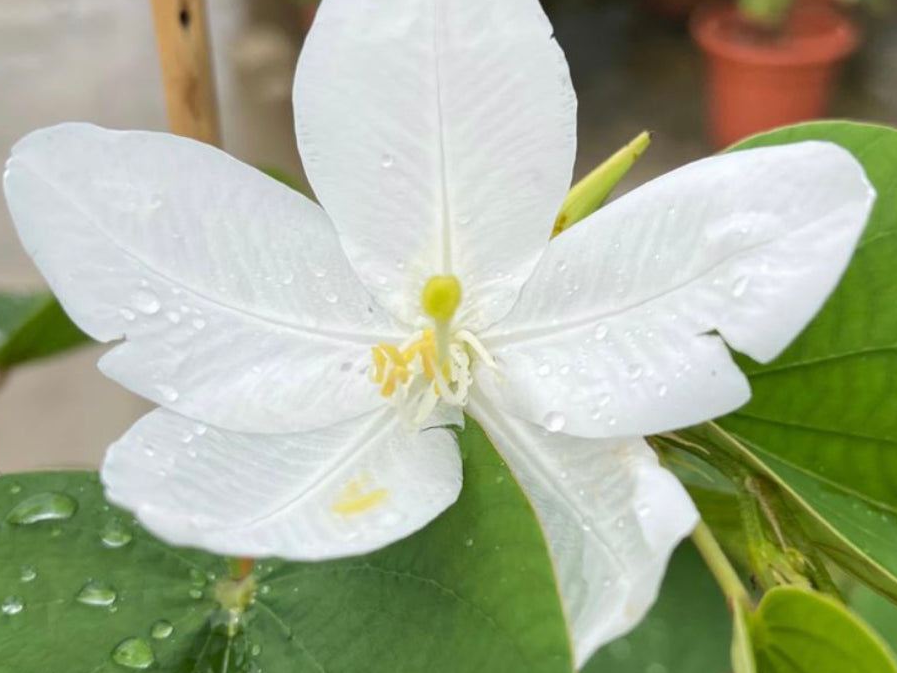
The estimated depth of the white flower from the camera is 17.6 cm.
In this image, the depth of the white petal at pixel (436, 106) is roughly 17.4 cm.
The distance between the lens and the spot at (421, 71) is 17.3 cm.
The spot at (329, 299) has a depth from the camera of 17.9 cm.
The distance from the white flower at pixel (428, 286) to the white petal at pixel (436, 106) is 1.8 cm.
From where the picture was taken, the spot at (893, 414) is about 18.6 cm away.
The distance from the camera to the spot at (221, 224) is 17.5 cm.
